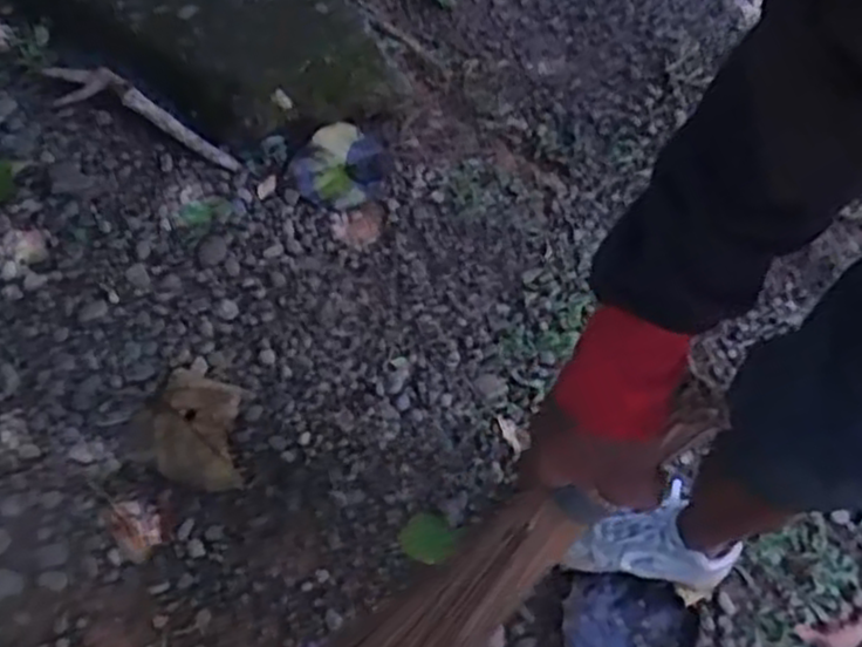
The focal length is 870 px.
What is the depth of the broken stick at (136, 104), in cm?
124.6
